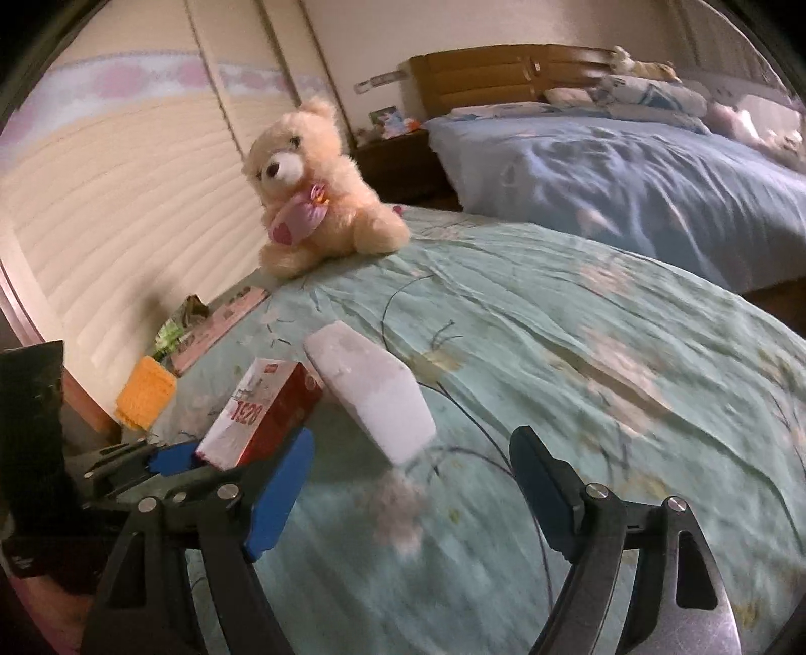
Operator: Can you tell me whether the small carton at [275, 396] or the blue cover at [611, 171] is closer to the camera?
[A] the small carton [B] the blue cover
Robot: A
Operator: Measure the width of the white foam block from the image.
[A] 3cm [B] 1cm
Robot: A
